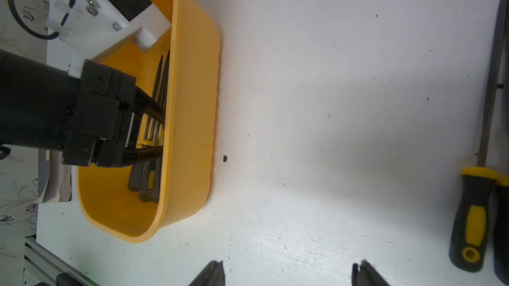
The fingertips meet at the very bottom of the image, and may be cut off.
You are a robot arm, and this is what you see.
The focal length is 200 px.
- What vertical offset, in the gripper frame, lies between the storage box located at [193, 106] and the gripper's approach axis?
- up: 4.6 cm
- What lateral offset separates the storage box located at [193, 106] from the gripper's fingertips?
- left: 8.6 cm
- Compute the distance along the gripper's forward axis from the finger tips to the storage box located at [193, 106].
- 12.5 cm
